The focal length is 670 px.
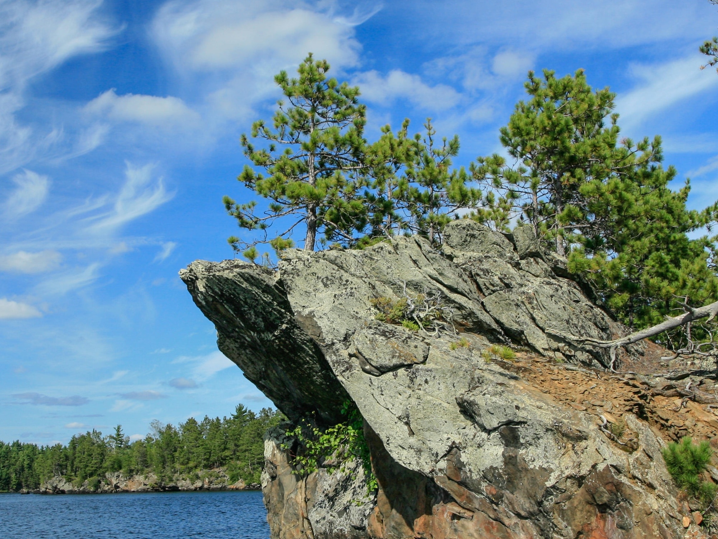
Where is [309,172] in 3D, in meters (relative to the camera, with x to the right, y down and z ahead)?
(-2.56, -4.80, 33.41)

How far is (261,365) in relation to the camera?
90.6ft

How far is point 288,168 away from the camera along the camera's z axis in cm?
3336

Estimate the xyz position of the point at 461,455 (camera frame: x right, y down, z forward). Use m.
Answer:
(2.91, 5.45, 20.04)

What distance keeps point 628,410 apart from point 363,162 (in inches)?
685

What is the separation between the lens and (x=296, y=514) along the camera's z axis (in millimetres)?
28274

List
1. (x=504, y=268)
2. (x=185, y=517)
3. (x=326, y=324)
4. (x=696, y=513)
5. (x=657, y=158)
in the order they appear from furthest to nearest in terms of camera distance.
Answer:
(x=185, y=517) > (x=657, y=158) > (x=504, y=268) > (x=326, y=324) > (x=696, y=513)

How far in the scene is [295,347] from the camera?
81.6ft

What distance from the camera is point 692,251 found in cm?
3029

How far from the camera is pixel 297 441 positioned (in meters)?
29.5

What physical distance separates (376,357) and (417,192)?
12543 millimetres

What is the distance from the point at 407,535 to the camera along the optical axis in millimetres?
22232

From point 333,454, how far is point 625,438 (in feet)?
36.7

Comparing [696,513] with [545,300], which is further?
[545,300]

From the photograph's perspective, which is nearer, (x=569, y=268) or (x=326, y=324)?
(x=326, y=324)

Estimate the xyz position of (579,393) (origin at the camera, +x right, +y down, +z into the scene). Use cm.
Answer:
(675, 384, 2162)

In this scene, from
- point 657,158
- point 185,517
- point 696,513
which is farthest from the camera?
point 185,517

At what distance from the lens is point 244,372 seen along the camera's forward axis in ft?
95.1

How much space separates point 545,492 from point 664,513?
3051 millimetres

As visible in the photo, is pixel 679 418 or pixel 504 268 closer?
pixel 679 418

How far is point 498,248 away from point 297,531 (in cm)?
1468

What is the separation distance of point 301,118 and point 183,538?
32.7 meters

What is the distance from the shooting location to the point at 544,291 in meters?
26.8
